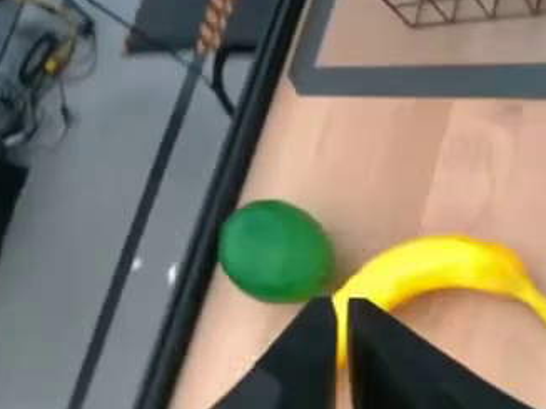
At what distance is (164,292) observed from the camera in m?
1.646

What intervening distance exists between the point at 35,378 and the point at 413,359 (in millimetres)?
2056

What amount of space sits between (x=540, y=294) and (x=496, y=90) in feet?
0.464

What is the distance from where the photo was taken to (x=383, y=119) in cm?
39.7

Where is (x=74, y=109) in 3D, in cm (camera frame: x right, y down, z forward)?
(-83.2, -39.6, 230.6)

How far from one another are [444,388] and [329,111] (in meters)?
0.374

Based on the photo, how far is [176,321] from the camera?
16.50 inches

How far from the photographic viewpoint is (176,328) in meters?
0.418

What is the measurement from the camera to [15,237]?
7.298 feet

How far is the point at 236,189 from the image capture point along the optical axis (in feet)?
1.462

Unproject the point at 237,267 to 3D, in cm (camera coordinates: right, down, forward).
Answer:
(-2.2, 4.1, 34.7)

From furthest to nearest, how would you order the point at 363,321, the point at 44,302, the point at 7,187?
the point at 7,187, the point at 44,302, the point at 363,321

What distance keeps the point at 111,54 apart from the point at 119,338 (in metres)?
1.212

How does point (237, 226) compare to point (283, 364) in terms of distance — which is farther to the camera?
point (237, 226)

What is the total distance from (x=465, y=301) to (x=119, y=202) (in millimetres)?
1741

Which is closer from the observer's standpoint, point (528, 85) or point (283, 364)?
point (283, 364)

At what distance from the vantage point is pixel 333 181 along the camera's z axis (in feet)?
1.319

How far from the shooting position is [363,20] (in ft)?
1.444

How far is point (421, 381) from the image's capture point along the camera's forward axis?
69 millimetres

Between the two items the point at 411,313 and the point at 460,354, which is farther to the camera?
the point at 411,313

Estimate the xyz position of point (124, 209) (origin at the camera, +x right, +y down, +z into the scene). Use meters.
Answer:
(-0.517, 0.020, 1.897)

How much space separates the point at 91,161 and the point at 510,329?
2005 millimetres

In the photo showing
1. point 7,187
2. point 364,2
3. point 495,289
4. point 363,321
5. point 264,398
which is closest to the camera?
point 264,398
